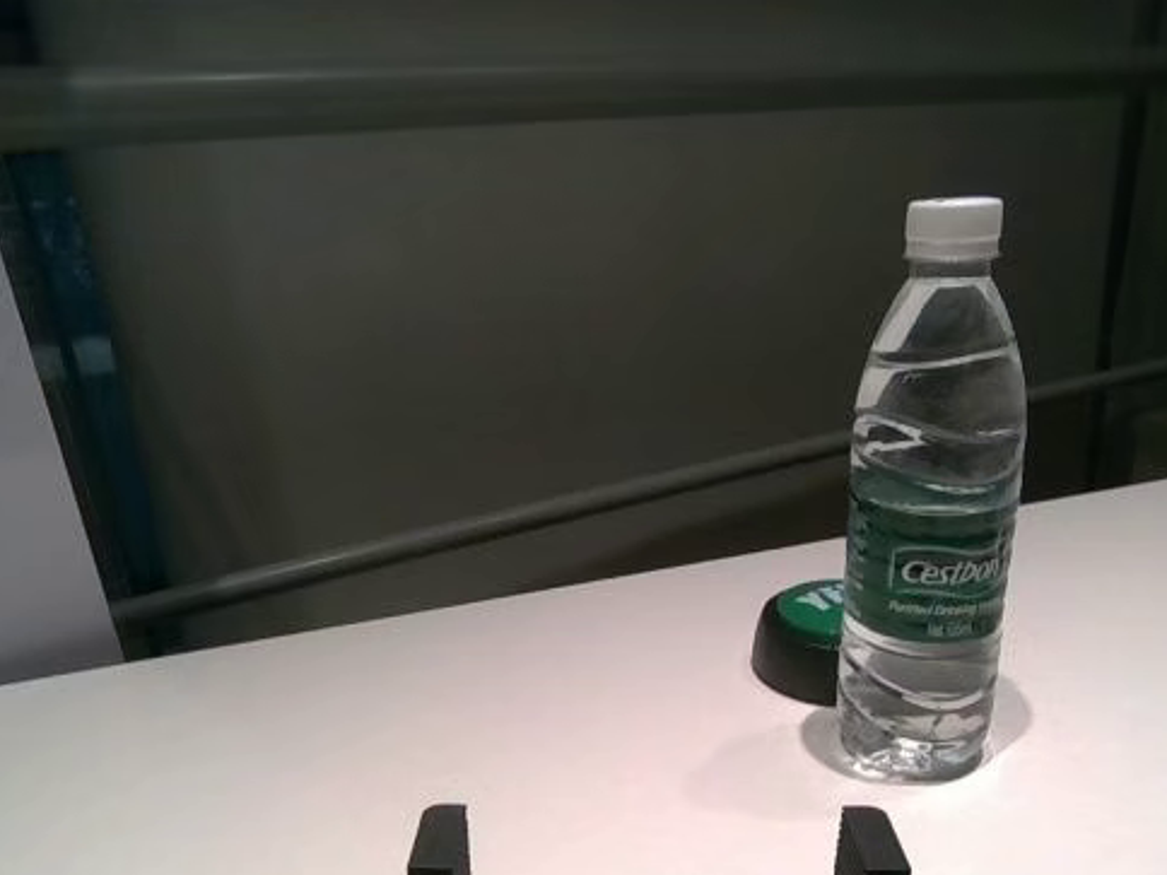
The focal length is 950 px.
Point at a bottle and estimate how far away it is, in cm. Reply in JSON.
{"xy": [939, 495], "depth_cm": 35.8}
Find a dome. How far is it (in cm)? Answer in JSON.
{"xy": [806, 637], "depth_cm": 47.0}
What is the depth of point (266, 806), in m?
0.43
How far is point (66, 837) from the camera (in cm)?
41.6
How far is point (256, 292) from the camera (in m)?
0.89
